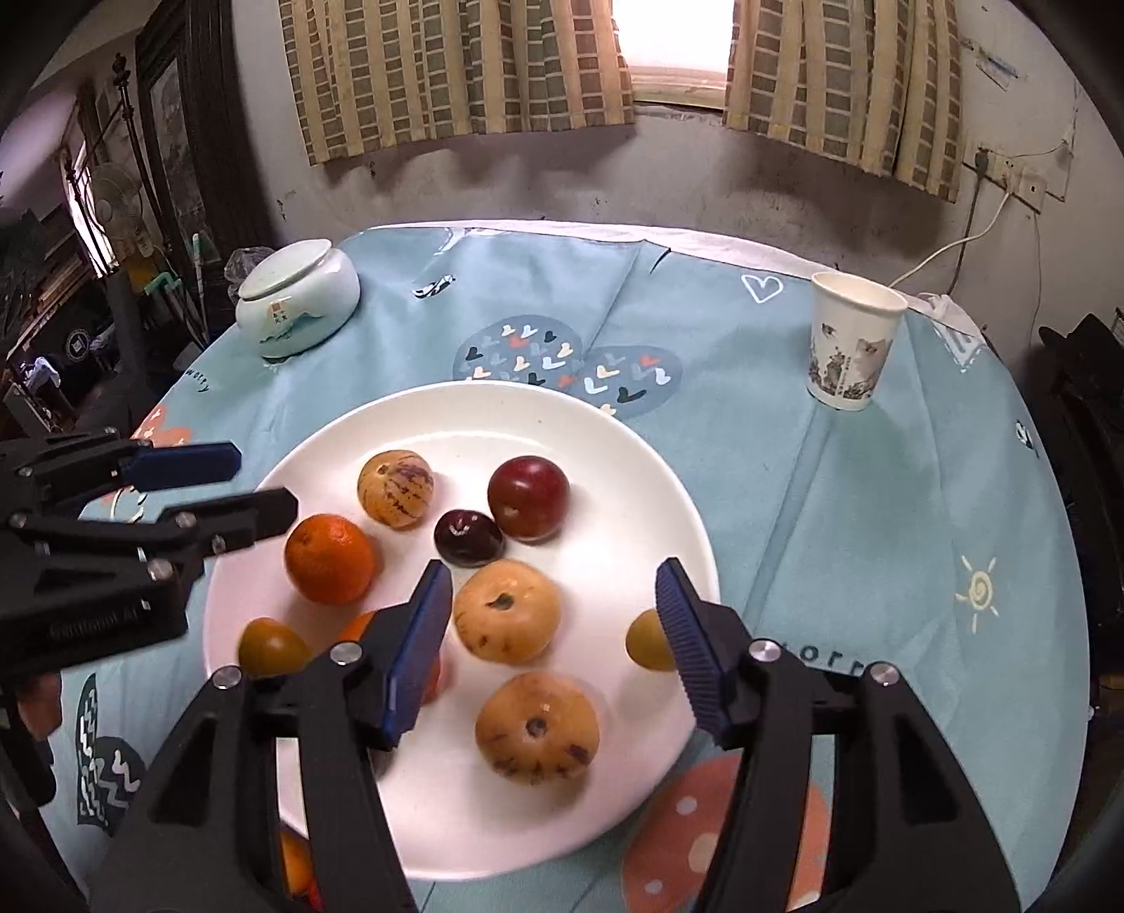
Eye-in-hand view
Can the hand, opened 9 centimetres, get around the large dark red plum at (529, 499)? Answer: Yes
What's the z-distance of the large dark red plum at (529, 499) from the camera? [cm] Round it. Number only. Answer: 19
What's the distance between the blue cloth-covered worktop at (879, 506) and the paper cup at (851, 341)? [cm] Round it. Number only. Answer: 10
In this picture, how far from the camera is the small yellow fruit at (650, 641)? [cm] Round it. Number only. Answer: 15
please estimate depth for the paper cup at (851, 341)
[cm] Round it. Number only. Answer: 22
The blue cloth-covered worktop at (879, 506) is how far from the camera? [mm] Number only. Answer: 203
